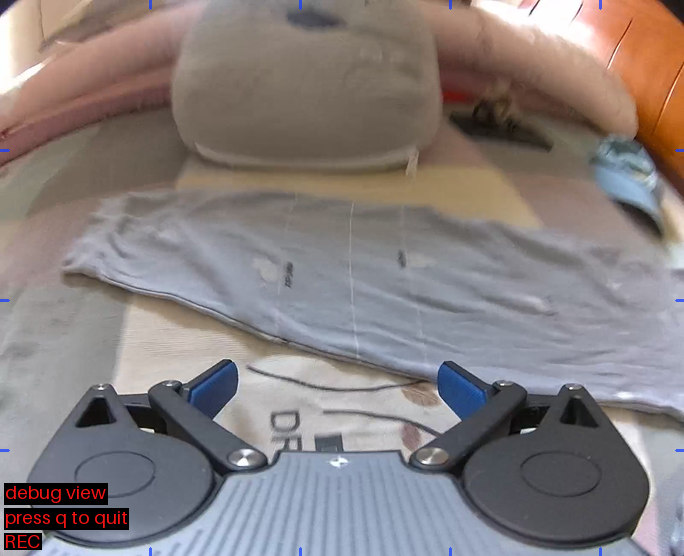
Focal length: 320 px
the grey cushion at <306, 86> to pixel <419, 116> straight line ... 11.7 centimeters
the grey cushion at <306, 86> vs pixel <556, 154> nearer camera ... the grey cushion at <306, 86>
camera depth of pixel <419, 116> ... 28.2 centimeters
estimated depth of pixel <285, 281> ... 20.7 centimeters
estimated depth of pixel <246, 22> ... 25.7 centimeters
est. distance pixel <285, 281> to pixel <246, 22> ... 31.1 centimeters
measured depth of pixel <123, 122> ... 39.3 centimeters
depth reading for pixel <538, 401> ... 7.9 centimeters
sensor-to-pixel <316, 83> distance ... 25.8 centimeters
